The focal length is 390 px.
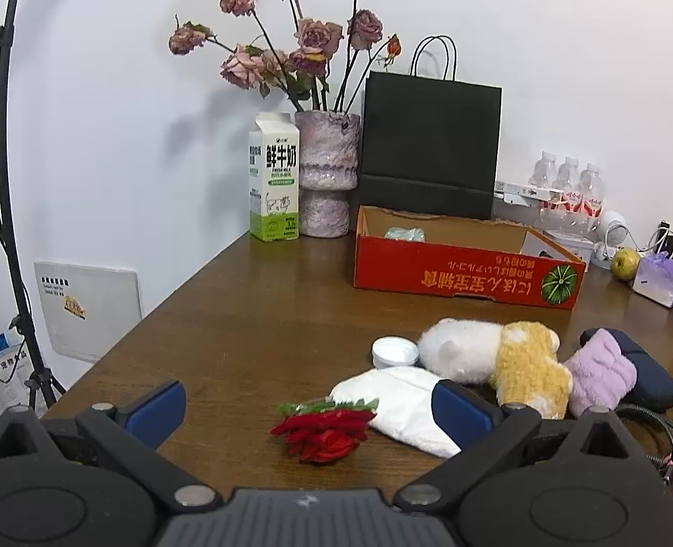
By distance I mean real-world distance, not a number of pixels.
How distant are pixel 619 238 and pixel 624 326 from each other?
397 mm

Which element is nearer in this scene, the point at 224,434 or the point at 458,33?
the point at 224,434

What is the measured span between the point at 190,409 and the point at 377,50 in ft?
2.493

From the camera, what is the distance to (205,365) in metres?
0.312

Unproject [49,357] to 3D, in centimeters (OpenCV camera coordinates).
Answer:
(-102.7, 29.5, 108.8)

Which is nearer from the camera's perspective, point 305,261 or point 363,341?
point 363,341

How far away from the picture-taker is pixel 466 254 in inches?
18.59

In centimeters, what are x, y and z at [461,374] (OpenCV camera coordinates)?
(9.9, 7.9, 28.7)

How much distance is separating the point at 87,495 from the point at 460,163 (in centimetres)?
72.3

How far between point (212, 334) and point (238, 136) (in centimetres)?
58.3

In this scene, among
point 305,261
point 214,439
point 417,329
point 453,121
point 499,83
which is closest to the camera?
point 214,439

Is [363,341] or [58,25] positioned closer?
[363,341]

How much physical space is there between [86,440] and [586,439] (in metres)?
0.122

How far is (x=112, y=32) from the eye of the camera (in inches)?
28.70

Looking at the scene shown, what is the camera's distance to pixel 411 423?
0.246 m

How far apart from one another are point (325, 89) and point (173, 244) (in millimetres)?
540

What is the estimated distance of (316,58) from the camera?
55.3 cm

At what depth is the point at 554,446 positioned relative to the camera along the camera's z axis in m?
0.082

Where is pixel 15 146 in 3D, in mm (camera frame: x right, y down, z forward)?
(-984, -414, 844)

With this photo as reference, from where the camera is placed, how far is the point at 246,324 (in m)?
0.393

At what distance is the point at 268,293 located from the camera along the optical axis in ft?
1.557

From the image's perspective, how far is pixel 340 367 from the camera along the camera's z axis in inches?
12.95

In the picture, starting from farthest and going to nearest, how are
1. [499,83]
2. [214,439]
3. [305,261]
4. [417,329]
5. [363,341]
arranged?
[499,83] → [305,261] → [417,329] → [363,341] → [214,439]
